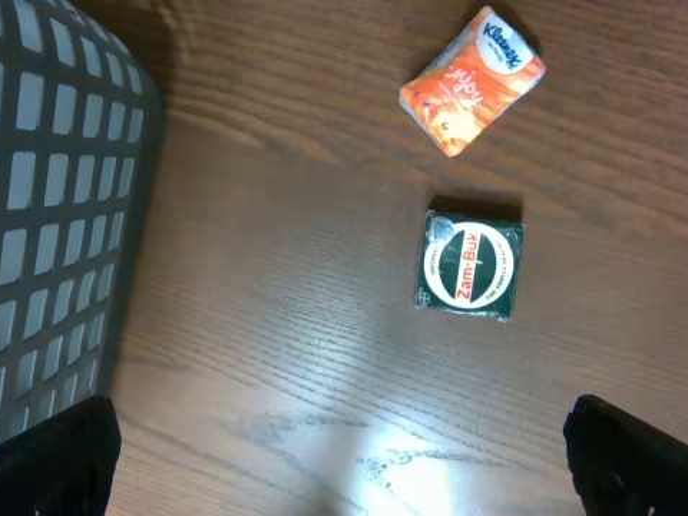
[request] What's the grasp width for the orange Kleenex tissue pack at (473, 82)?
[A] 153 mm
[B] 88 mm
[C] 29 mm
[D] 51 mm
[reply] [D]
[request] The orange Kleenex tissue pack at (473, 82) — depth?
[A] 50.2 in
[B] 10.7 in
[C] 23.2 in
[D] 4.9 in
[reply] [B]
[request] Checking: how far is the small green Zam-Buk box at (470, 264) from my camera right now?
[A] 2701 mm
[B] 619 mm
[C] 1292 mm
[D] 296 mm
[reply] [D]
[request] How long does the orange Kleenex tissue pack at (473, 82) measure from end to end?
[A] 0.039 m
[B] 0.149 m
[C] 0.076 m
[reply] [C]
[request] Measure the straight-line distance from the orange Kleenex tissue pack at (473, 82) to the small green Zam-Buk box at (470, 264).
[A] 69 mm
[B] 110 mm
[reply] [B]
